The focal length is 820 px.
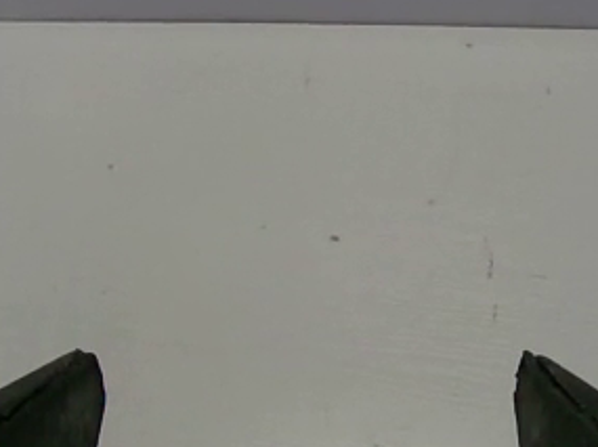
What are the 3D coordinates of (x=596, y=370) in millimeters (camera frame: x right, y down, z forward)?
(181, 89, 486)

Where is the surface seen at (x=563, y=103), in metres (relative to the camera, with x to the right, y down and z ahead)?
(0.198, -0.089, 0.612)

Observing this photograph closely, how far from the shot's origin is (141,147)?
0.685 meters

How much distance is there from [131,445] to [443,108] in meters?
0.339

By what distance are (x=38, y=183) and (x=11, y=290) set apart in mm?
103

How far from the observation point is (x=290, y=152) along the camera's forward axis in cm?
64.6

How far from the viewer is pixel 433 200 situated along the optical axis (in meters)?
0.588

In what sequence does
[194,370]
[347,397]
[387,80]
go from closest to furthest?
[347,397] < [194,370] < [387,80]

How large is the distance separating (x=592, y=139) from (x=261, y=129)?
0.255m

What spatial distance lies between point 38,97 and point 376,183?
0.332 m

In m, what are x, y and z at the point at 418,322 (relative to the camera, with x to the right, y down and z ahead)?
(0.079, 0.065, 0.533)

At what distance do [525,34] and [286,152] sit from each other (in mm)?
215

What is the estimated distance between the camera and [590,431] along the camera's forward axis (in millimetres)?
102

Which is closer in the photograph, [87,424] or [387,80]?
[87,424]

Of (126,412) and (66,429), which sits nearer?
(66,429)

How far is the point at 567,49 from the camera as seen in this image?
64.4 cm

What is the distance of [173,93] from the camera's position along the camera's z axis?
0.716 meters

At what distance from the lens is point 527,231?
1.822 ft

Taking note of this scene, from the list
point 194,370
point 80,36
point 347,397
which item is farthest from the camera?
point 80,36

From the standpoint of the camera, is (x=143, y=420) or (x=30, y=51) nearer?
(x=143, y=420)

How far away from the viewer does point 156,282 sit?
602mm

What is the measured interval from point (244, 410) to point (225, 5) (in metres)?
0.377

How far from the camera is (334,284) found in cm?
56.6
